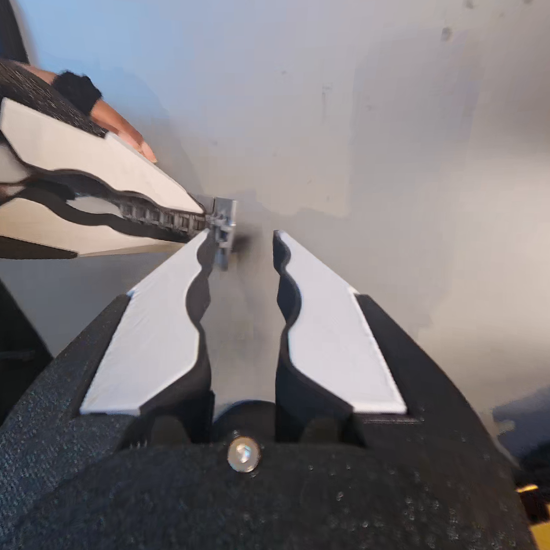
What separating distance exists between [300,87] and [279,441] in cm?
19.8

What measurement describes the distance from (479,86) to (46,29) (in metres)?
0.286

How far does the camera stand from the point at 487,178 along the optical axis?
0.139m

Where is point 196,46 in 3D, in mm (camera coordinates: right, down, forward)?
(-48, -137, 166)

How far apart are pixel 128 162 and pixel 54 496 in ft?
0.462

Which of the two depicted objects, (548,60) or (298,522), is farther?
(548,60)

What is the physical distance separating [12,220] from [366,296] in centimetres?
17.1

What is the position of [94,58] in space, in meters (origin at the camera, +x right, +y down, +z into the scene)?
(-0.128, -0.153, 0.189)

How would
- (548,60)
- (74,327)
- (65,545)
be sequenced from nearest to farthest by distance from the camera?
(65,545)
(548,60)
(74,327)

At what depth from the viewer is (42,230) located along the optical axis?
0.474 ft

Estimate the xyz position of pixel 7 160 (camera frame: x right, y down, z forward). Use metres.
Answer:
(-0.132, -0.056, 0.129)

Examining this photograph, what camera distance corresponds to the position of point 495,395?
0.508ft

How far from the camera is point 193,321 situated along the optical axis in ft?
0.278

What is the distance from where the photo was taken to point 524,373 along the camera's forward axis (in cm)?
14.9

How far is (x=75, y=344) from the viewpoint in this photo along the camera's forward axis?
0.073 m

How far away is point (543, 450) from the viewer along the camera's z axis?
5.55 inches

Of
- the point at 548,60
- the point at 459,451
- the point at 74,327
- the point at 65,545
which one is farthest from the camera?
the point at 74,327

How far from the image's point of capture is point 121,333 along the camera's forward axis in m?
0.077

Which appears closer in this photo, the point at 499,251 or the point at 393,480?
the point at 393,480

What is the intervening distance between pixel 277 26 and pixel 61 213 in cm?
15.2

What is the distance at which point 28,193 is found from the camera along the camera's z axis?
0.453ft

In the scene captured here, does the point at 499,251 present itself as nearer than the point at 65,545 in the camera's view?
No

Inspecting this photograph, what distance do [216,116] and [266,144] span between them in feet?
0.123
